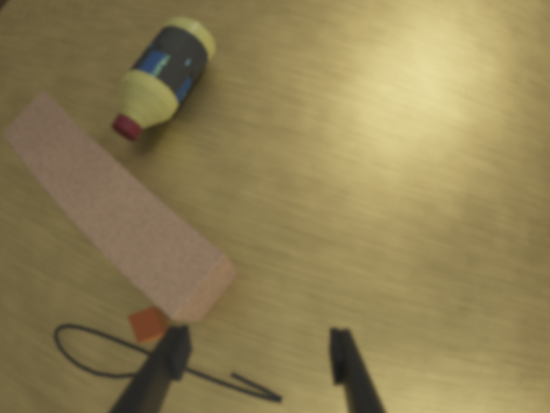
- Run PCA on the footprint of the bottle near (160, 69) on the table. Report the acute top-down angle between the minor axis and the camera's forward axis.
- 66°.
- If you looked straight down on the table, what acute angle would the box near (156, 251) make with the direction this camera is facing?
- 52°.
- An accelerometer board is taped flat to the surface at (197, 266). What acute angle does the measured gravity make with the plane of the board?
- 89°.
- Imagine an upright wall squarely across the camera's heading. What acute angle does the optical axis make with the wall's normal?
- 72°.
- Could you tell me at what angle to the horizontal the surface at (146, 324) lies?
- 1°.
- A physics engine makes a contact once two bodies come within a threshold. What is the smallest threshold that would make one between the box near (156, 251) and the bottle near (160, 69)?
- 2.5 cm.
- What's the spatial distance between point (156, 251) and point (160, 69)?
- 18.6 cm.
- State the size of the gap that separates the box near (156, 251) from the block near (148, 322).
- 1.4 cm.
